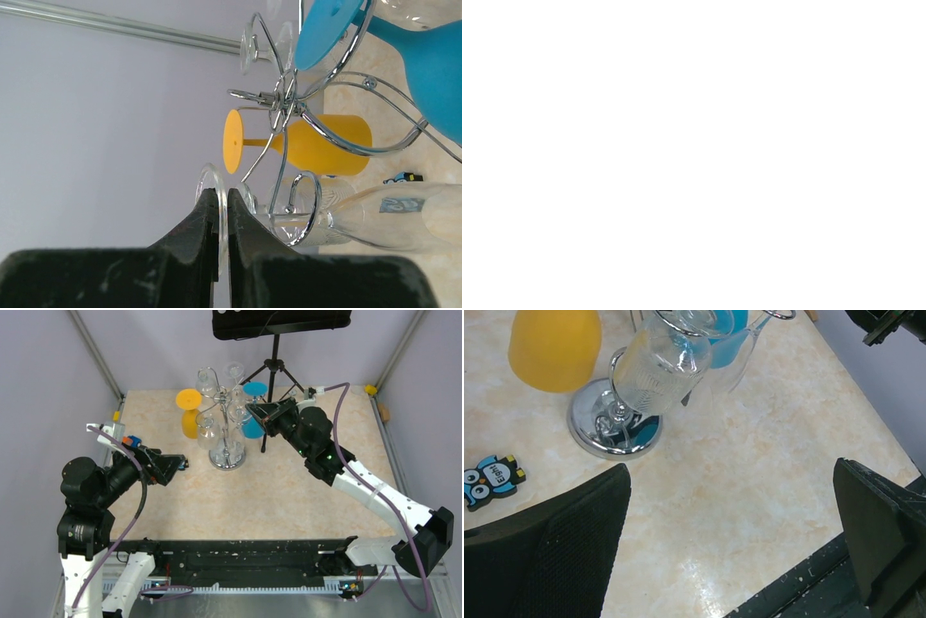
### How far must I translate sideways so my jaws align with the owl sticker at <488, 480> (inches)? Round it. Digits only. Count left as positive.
12

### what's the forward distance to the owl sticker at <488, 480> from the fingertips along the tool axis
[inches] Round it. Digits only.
6

